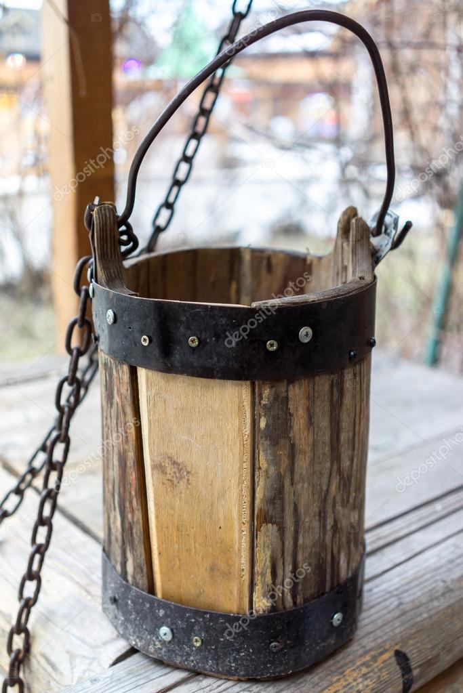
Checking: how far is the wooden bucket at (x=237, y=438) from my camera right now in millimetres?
919
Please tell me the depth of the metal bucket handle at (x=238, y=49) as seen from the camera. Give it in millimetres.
899
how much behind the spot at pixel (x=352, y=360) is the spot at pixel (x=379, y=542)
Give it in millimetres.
290
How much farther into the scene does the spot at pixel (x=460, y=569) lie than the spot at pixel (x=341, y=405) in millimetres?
220
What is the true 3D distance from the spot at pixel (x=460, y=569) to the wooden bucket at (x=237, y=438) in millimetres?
394
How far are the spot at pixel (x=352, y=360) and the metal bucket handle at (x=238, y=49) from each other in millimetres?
287
